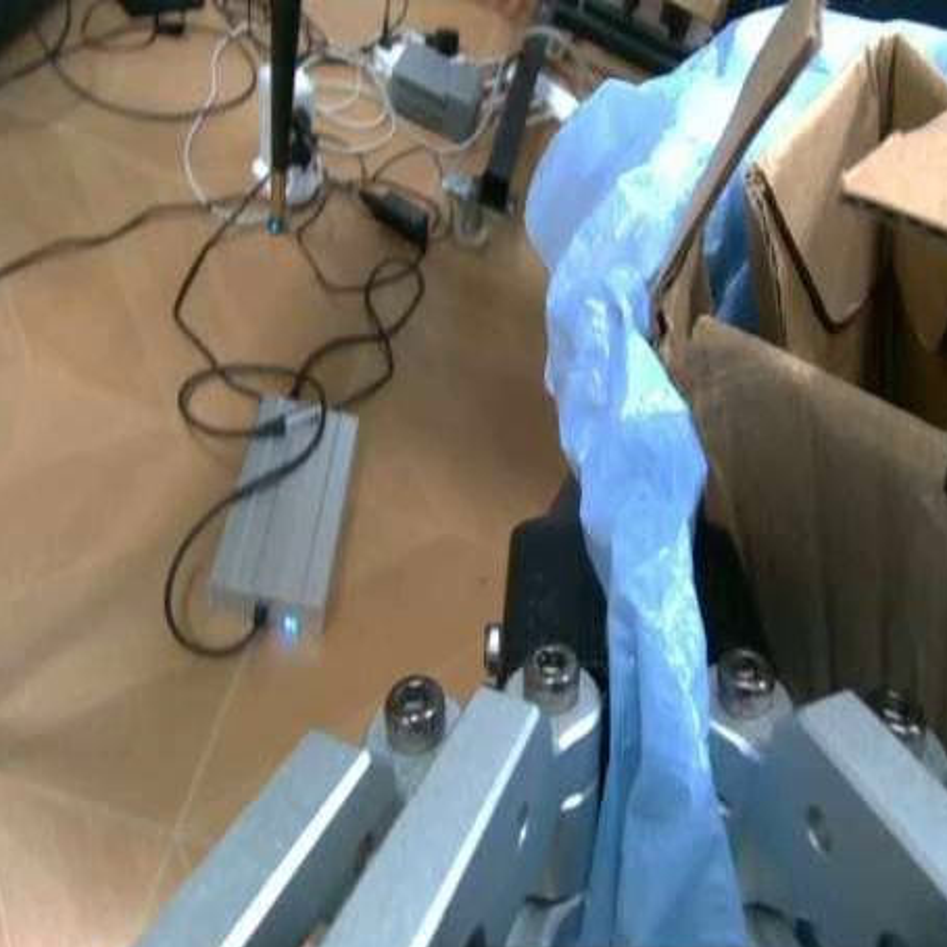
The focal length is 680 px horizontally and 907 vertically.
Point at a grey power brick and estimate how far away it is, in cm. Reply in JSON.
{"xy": [436, 92], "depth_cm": 140.6}
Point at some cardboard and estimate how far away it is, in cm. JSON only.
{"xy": [923, 553], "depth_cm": 10.3}
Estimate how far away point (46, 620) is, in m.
0.739
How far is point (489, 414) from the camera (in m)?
1.110
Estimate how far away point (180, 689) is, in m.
0.749
